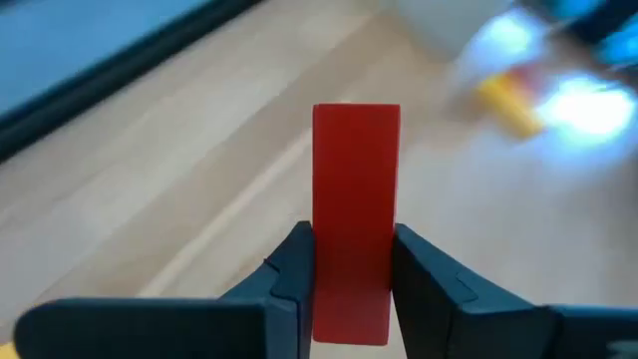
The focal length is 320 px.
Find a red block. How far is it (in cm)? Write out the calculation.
Location: (355, 129)
Opposite edges: (312, 223), (393, 224)
Span in the image = sqrt((393 - 312)^2 + (224 - 223)^2) = 81 px
True span ≈ 2.4 cm
Depth = focal length * true span / span in the image = 320 * 2.4 / 81 = 9.5 cm
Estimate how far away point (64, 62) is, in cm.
29.9
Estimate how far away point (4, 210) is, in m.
0.237
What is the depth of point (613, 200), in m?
0.376
